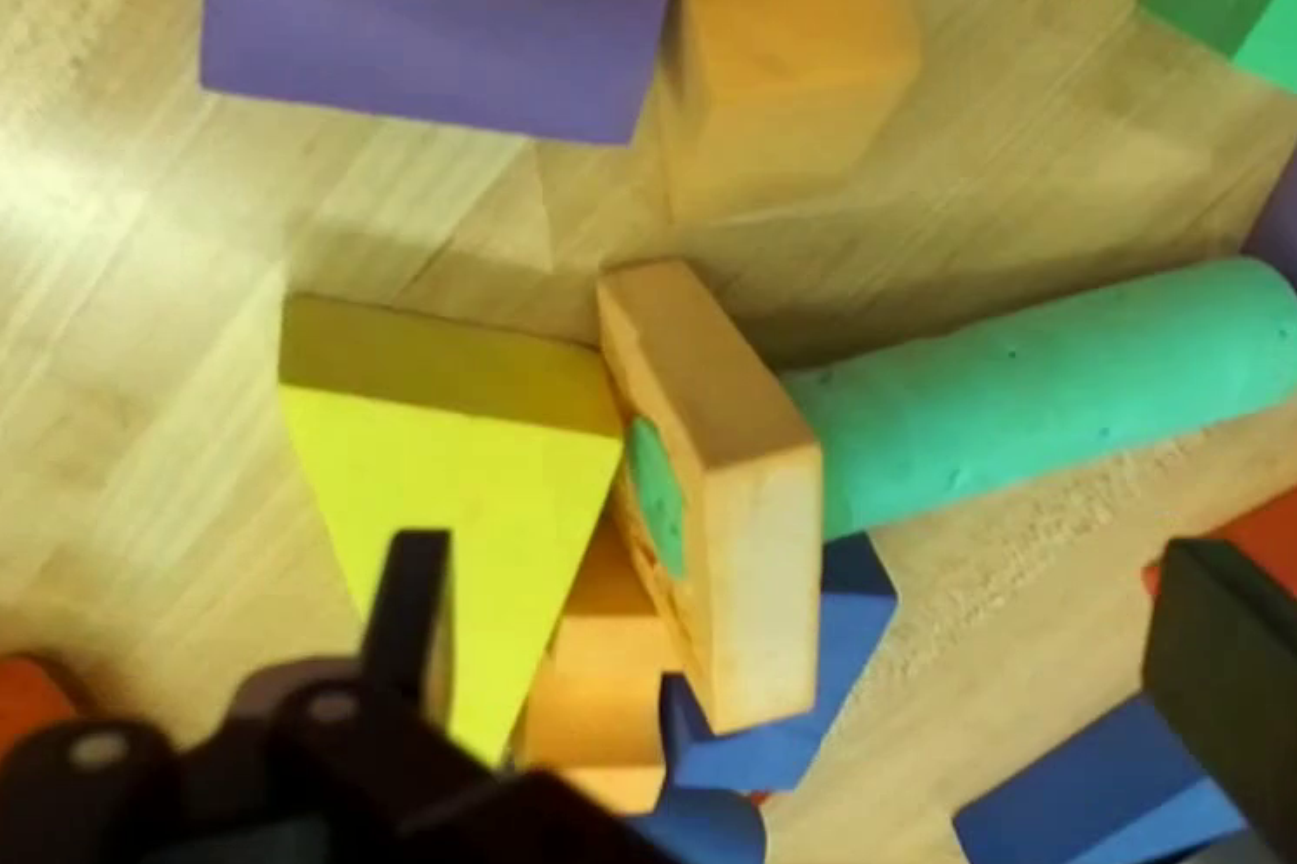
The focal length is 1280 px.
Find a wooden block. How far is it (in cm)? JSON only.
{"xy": [764, 544], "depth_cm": 23.9}
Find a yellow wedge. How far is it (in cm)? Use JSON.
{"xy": [451, 452], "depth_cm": 26.7}
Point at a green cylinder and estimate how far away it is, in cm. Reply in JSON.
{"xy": [1049, 378], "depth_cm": 27.5}
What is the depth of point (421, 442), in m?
0.264
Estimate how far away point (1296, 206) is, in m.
0.295
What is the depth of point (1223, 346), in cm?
28.2
